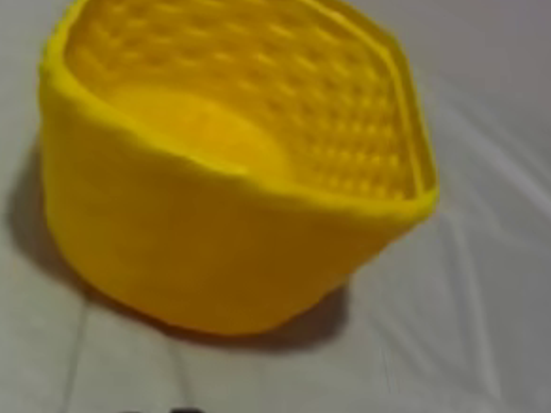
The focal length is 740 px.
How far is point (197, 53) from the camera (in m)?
0.448
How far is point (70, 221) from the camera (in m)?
0.314
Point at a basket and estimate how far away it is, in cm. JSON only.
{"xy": [244, 136], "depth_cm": 46.0}
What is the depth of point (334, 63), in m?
0.430
